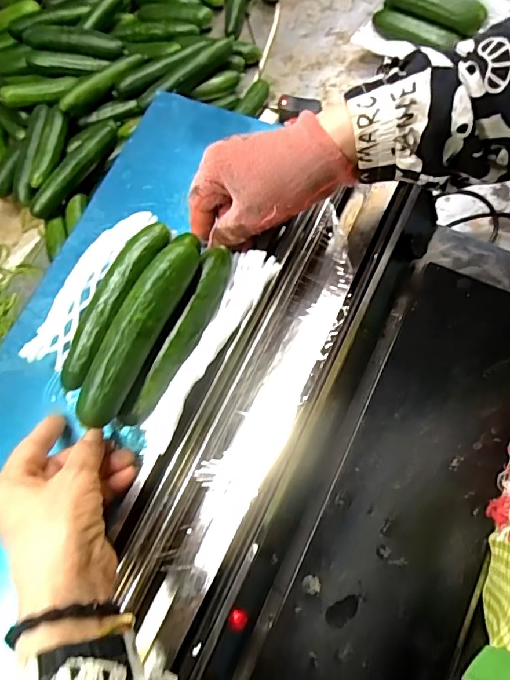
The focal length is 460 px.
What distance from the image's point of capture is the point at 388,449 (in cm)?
37.3

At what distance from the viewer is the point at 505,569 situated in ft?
0.96

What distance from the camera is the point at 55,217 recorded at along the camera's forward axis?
1.974 ft

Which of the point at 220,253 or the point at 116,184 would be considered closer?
the point at 220,253

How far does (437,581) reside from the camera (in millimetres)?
340

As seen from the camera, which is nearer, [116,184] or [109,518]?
[109,518]

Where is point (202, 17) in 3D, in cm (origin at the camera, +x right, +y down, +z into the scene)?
(-7.8, -48.0, 68.0)

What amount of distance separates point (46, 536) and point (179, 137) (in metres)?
0.35

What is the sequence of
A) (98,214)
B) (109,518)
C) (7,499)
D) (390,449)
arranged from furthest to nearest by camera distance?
1. (98,214)
2. (390,449)
3. (109,518)
4. (7,499)

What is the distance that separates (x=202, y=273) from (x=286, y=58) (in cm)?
49.2

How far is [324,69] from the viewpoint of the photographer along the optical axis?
644mm

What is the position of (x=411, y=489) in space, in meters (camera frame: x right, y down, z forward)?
(0.124, 0.118, 0.361)

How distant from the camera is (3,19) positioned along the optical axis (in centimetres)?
70.5

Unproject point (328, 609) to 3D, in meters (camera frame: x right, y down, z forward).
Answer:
(0.056, 0.202, 0.344)

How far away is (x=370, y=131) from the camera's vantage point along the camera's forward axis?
0.28m

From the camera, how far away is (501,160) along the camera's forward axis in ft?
0.98

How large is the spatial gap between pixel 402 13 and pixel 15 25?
564mm

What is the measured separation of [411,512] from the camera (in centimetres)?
35.6

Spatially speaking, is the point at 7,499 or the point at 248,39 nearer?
the point at 7,499

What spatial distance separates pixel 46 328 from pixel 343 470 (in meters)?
0.26

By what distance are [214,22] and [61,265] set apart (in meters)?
0.51

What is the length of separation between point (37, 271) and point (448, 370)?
52.6 centimetres

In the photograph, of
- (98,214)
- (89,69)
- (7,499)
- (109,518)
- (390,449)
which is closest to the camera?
(7,499)
